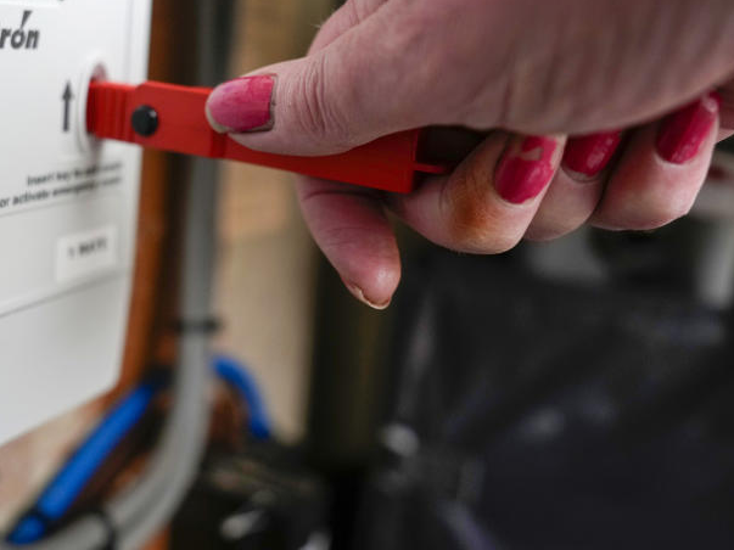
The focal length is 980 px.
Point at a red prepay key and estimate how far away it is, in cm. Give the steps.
Position in the image: (200, 139)
Opposite edges: (88, 105), (443, 173)
Span in pixels = sqrt((443 - 88)**2 + (173 - 105)**2) = 361 px
Physical span ~ 7.2 cm
Distance = focal length * physical span / span in pixels = 980 * 7.2 / 361 = 19.5 cm
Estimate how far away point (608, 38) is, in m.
0.13
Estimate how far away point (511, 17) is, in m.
0.13
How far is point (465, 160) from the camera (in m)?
0.17
